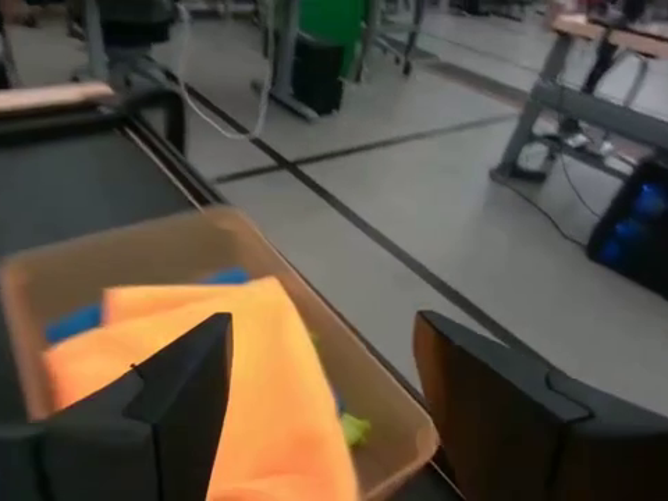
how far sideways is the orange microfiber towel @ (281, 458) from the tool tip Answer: 0.9 cm to the left
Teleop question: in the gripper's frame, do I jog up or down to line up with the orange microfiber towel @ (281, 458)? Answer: down
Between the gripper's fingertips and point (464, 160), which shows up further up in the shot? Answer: point (464, 160)
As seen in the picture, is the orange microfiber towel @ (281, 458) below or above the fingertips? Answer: below
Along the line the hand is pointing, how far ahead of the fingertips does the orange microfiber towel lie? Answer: 6.9 cm
